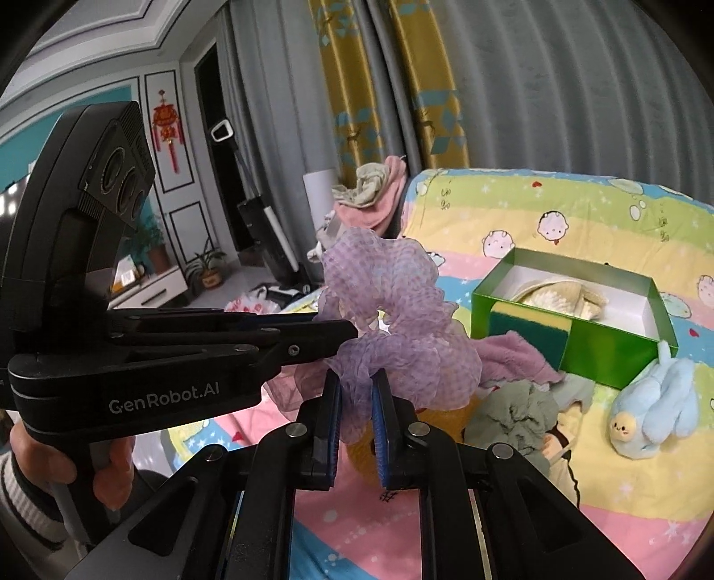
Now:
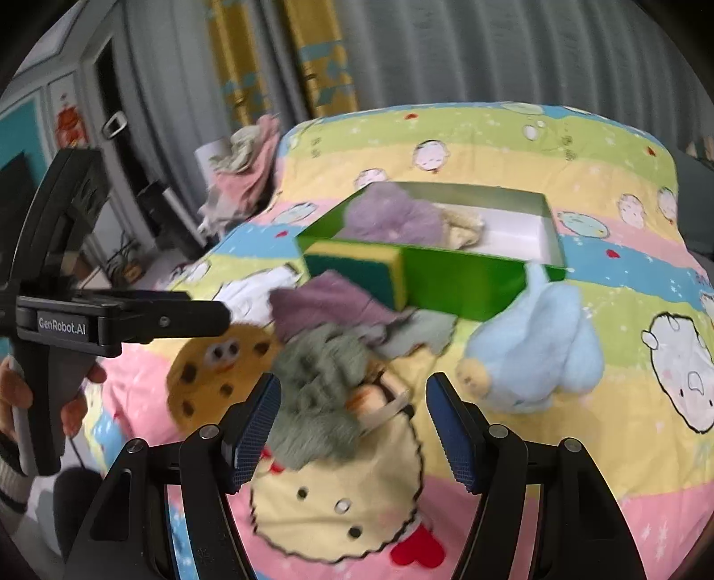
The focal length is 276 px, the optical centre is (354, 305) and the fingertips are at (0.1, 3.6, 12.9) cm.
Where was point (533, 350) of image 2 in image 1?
[665, 406]
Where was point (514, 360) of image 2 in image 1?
[653, 414]
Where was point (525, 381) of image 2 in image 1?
[656, 429]
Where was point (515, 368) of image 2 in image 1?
[653, 419]
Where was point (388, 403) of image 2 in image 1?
[563, 447]
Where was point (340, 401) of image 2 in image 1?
[541, 444]
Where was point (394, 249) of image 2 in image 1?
[567, 319]
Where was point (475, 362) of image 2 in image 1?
[628, 415]
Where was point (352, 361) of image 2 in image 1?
[549, 411]
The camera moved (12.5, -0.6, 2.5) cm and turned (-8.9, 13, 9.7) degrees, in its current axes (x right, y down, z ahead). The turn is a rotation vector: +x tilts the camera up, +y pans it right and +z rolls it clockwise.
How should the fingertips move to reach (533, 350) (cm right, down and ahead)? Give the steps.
Same point in image 1: (665, 406)
Lens distortion: too large to triangulate
Depth by eye ≈ 13.1 cm
Right of the camera ≈ 10.1 cm
Down from the camera ≈ 2.5 cm
From the fingertips = (right, down, depth) - fingertips = (10.1, 2.5, 13.1) - (0.1, 3.6, 12.9) = (10.0, -1.1, 0.2) cm
If I closed now, would that point be between the fingertips? no
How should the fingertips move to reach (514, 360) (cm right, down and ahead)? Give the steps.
Same point in image 1: (653, 414)
Lens distortion: too large to triangulate
Depth by eye ≈ 13.9 cm
Right of the camera ≈ 9.3 cm
Down from the camera ≈ 3.2 cm
From the fingertips = (right, down, depth) - fingertips = (9.3, 3.2, 13.9) - (0.1, 3.6, 12.9) = (9.2, -0.4, 1.0) cm
If I closed now, would that point be between the fingertips? no
